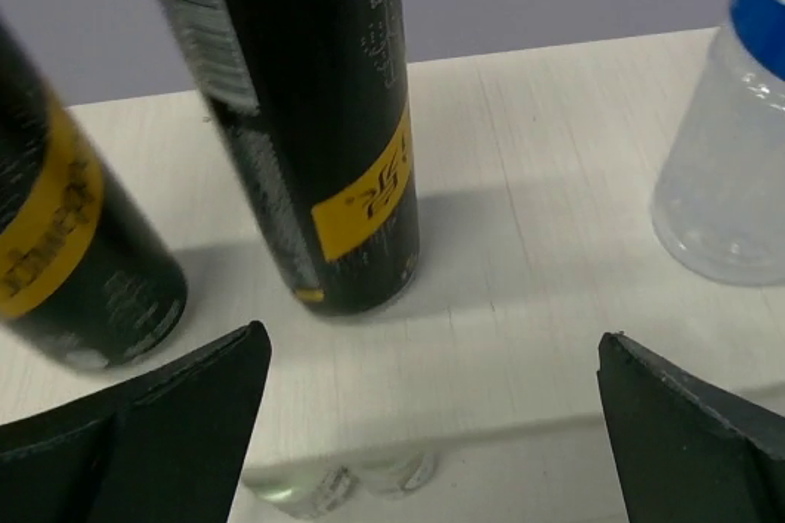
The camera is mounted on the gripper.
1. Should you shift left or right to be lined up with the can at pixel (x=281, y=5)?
From what I can see, left.
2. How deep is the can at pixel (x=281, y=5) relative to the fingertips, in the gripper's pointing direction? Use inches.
1.4 inches or so.
